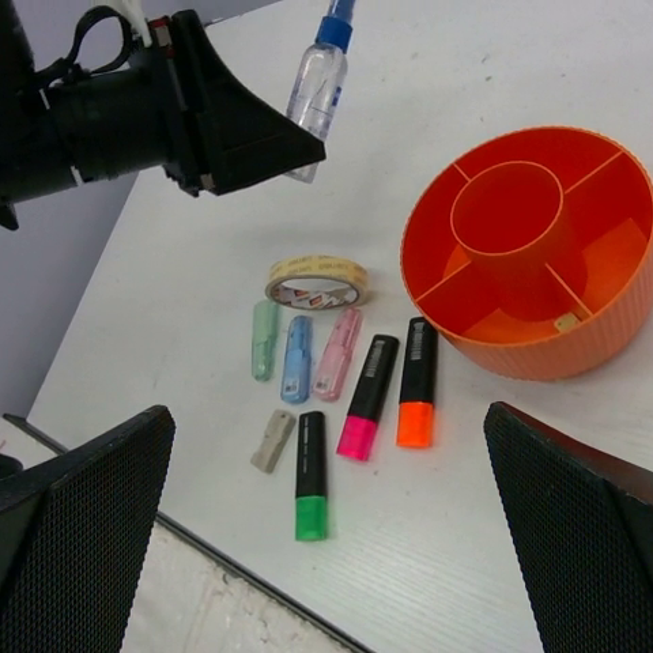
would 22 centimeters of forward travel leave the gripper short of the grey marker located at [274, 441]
no

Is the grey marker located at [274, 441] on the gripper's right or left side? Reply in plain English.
To line up with the grey marker located at [274, 441], the gripper must shift left.

